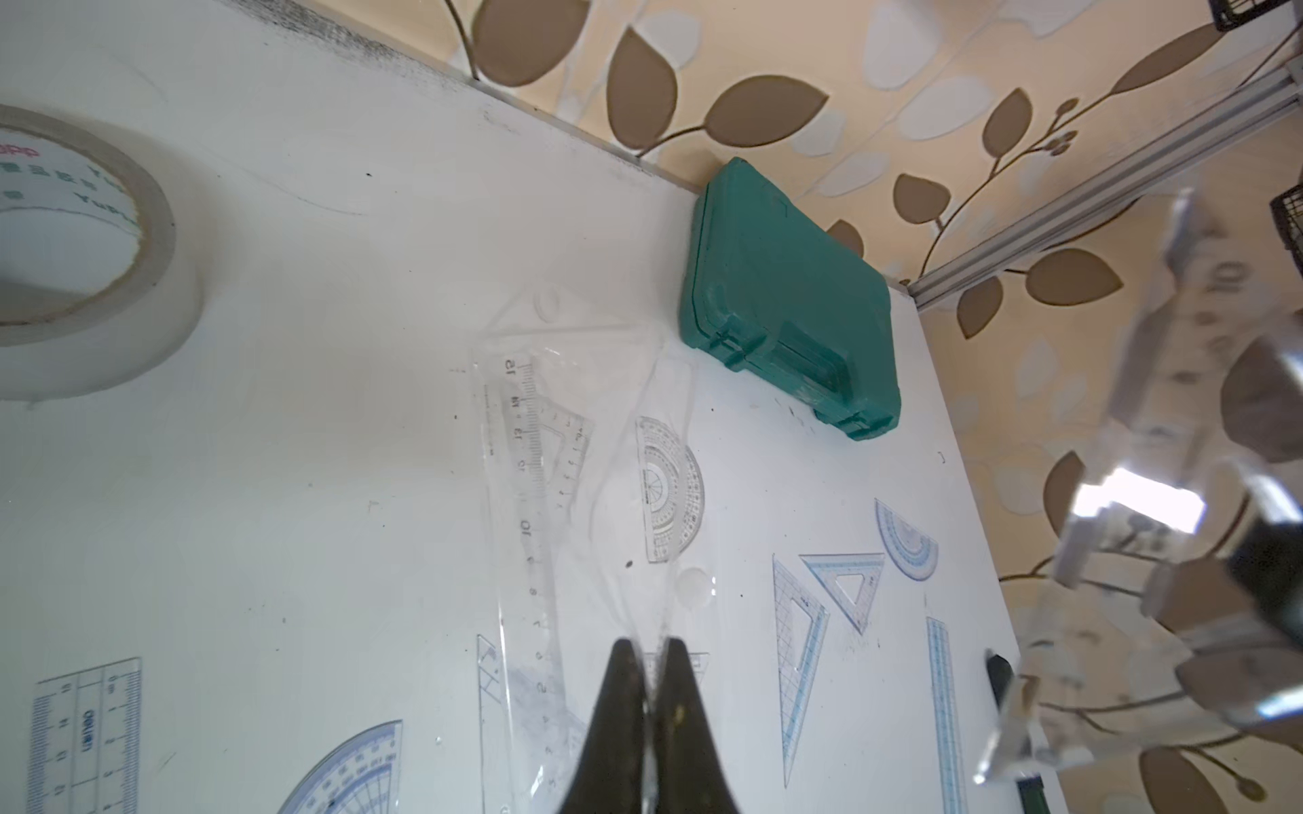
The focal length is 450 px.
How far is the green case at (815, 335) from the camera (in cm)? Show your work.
True span: about 25.6 cm
Edges: (693, 233), (900, 407)
Span in the image = sqrt((900 - 693)^2 + (407 - 233)^2) = 270 px
Depth = focal length * true span / span in the image = 450 * 25.6 / 270 = 42.7 cm
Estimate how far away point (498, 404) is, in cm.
29.0
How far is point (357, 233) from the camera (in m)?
0.279
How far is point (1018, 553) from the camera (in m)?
0.602
